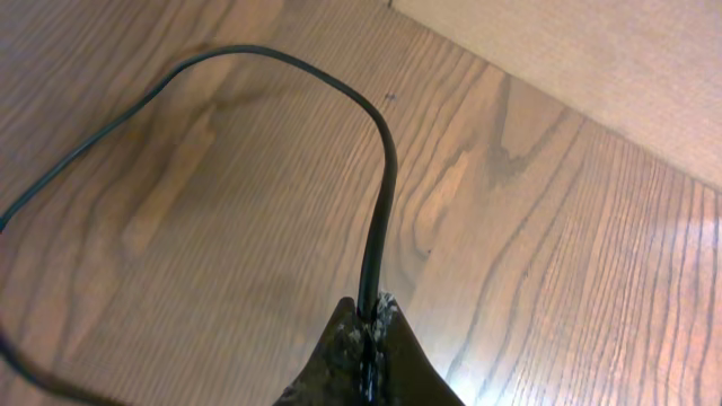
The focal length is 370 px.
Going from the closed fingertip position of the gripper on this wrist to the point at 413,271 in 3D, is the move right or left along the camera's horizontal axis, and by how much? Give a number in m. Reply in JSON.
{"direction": "right", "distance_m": 0.042}

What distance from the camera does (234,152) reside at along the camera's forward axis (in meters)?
0.269

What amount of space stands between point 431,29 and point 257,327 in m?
0.285

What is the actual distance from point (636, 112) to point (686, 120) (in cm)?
3.5

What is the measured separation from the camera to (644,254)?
0.313m

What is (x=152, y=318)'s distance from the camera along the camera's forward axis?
234mm

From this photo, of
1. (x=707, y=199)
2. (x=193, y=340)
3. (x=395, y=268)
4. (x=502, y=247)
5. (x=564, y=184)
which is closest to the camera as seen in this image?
(x=193, y=340)

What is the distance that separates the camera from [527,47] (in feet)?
0.983

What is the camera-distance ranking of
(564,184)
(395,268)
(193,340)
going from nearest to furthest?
(193,340) < (395,268) < (564,184)

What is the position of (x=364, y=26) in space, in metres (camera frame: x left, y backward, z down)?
(-0.006, -0.316, -0.151)

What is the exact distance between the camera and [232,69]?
28.4cm

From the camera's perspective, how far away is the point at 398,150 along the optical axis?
0.293 m

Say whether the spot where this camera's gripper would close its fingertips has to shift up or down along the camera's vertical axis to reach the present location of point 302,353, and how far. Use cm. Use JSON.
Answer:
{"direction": "down", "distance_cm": 6.7}

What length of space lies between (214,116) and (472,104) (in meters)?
0.211

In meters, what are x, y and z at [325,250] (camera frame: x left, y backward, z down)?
(0.023, -0.264, 0.036)

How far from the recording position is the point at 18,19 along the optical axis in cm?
26.5

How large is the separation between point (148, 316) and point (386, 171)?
0.623ft

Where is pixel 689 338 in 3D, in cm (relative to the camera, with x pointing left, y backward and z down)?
(-27.5, -30.1, 11.4)

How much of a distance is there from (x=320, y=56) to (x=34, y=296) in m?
0.258

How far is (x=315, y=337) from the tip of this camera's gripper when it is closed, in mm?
167

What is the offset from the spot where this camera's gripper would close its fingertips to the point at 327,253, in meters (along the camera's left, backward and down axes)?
(0.021, -0.169, 0.002)

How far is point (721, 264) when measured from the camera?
324 millimetres

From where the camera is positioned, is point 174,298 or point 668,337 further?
point 668,337

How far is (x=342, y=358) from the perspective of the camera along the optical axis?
2.59 inches

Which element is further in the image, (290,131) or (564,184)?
(564,184)

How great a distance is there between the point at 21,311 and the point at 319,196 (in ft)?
0.649
